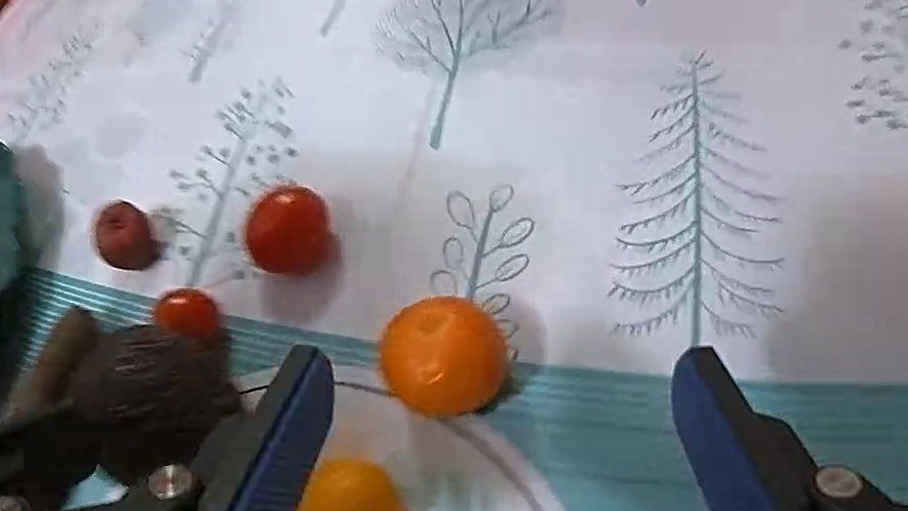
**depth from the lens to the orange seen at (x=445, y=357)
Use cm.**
17.6 centimetres.

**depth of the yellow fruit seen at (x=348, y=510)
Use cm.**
16.0 centimetres.

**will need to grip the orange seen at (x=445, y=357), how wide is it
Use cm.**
3.9 centimetres.

